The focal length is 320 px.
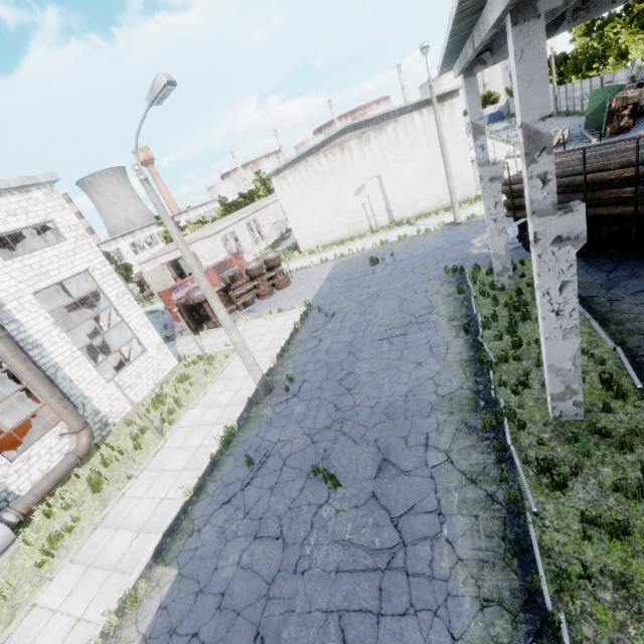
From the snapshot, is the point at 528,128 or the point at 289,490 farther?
the point at 289,490

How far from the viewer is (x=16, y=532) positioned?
11469mm

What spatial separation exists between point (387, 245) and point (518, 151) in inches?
999

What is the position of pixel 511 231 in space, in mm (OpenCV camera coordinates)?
(10539, -5004, 17891)

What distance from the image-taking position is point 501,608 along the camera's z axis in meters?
5.14

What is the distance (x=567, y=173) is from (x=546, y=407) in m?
9.11

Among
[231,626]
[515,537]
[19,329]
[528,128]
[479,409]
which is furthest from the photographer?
[19,329]

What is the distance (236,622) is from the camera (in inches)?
252

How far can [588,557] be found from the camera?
17.3 feet

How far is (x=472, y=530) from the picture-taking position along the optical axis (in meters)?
6.22

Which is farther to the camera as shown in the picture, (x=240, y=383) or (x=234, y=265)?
(x=234, y=265)

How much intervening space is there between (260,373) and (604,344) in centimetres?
1094

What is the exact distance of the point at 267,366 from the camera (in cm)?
1479

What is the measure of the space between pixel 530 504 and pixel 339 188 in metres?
27.4

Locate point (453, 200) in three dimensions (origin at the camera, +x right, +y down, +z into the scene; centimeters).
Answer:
(886, -818, 2172)

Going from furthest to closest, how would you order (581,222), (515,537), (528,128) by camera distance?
(515,537), (581,222), (528,128)

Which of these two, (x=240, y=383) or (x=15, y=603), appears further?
(x=240, y=383)

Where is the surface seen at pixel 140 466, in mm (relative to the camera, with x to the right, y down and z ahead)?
(-6826, 5427, 12102)

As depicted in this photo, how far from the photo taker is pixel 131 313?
17734 millimetres

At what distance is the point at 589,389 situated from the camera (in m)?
7.85

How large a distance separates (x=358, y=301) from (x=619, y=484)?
1294 centimetres

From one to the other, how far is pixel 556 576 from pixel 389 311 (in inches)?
436

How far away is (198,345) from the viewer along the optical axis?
18.5 meters
